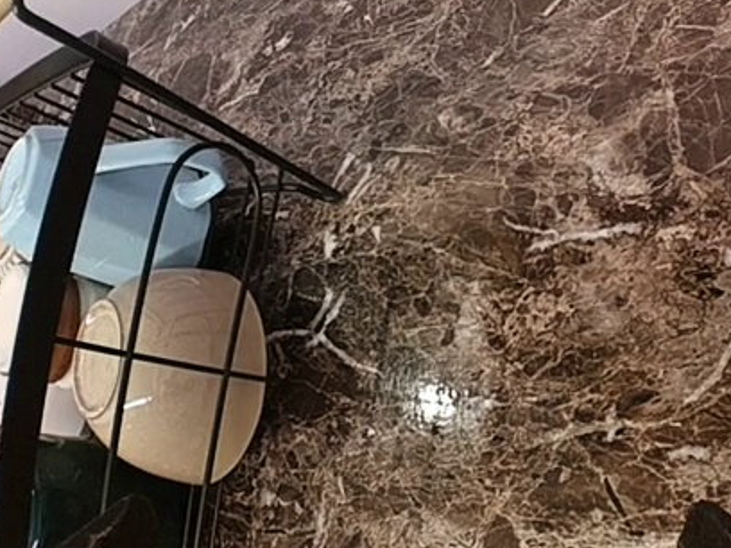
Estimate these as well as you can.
> Please estimate how far the surface at (x=651, y=167) lies from the surface at (x=232, y=491). In inches, please.
10.6 inches
> distance from camera to the surface at (x=518, y=144)? In inches, please.
10.4 inches
> Which is further into the scene, the surface at (x=49, y=244) or the surface at (x=373, y=493)?
the surface at (x=373, y=493)
> How far does the surface at (x=232, y=491) lie from the point of view of this shot? In inches, please.
12.8 inches
> What's the distance to the surface at (x=722, y=52) from the camera position? In inches, please.
8.3 inches
> Is the surface at (x=651, y=167) farther from the camera than the surface at (x=232, y=120), or is it the other way around?
the surface at (x=232, y=120)
> how far is the surface at (x=49, y=244) from the surface at (x=232, y=120) in real life
In inches, please.
9.4 inches
